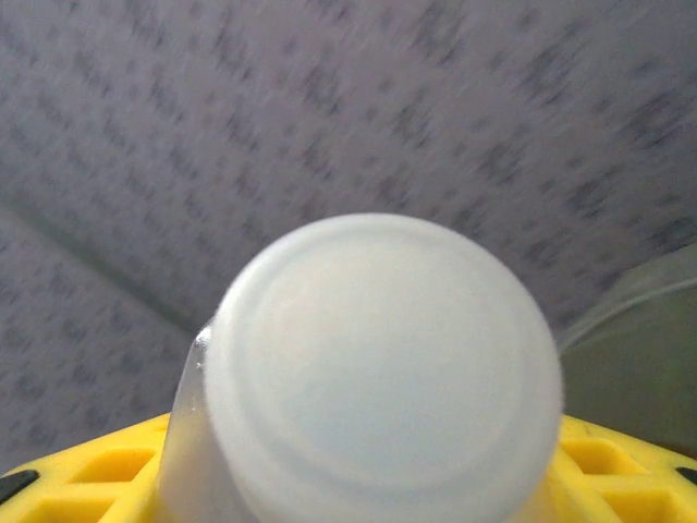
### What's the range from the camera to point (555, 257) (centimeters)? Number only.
45.4

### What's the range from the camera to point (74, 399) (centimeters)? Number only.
78.3

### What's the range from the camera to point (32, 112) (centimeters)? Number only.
54.1

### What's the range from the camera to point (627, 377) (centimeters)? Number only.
23.9

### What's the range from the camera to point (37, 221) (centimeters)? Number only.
77.3

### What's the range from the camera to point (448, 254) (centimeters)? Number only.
6.3

